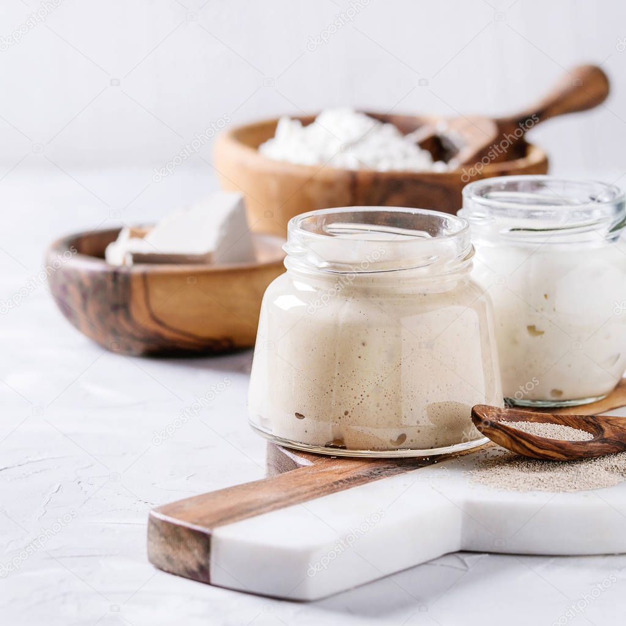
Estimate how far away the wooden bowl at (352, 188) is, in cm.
105.4
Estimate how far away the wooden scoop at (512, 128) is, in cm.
116.1
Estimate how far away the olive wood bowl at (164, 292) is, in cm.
98.8
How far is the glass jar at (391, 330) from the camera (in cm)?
85.1
